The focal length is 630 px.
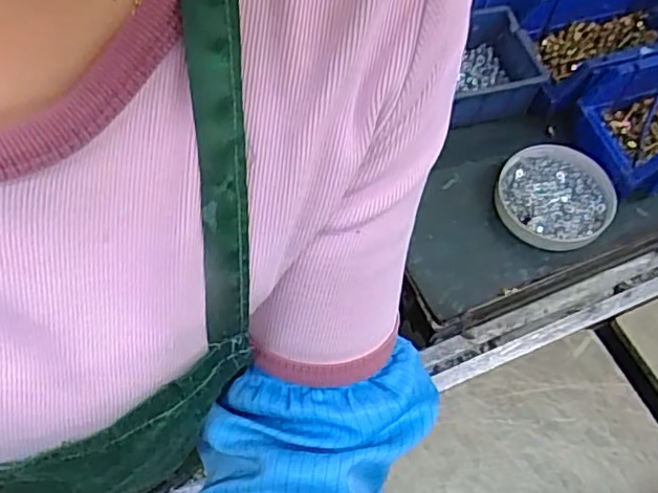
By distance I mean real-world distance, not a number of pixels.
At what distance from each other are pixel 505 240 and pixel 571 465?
20.2cm

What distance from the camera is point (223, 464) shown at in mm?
295

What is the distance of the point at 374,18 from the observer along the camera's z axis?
202 millimetres

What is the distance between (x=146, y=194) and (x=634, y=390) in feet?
1.571

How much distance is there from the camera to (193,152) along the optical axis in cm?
19.7

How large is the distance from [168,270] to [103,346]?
3.5 cm

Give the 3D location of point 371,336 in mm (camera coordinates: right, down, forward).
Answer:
(19, 42, 286)

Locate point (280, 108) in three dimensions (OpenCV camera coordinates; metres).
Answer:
(-0.015, -0.041, 0.201)

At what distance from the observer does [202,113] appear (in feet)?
0.633

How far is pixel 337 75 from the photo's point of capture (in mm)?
201

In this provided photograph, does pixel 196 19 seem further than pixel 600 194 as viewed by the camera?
No

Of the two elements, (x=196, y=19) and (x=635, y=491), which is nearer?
(x=196, y=19)

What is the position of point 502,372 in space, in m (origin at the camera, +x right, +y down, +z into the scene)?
(0.145, 0.108, 0.527)

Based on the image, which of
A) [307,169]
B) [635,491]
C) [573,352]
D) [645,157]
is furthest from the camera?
[645,157]

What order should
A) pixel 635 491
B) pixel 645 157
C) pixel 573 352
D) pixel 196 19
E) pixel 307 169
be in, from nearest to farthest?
pixel 196 19, pixel 307 169, pixel 635 491, pixel 573 352, pixel 645 157

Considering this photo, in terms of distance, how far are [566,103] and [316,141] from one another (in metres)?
0.483

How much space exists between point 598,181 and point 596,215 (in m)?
0.034

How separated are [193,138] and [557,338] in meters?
0.443

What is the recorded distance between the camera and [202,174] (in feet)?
0.655

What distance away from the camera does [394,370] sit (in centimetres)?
29.3

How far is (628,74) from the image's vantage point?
601 mm

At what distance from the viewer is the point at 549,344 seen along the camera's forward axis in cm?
54.6
